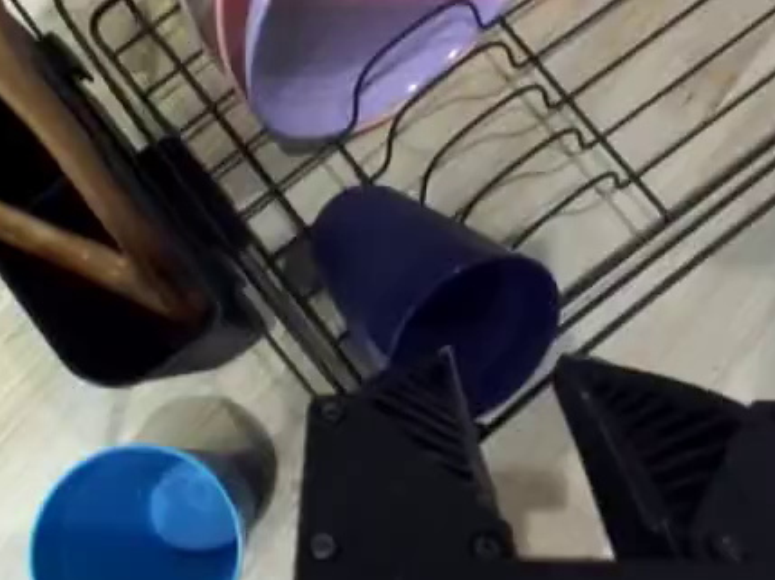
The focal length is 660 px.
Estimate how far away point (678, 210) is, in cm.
34.7
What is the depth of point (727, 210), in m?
0.35
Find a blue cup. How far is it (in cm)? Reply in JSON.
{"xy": [430, 275], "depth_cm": 22.6}
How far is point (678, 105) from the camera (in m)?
0.36
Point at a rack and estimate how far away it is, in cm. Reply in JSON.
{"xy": [689, 116], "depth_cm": 35.7}
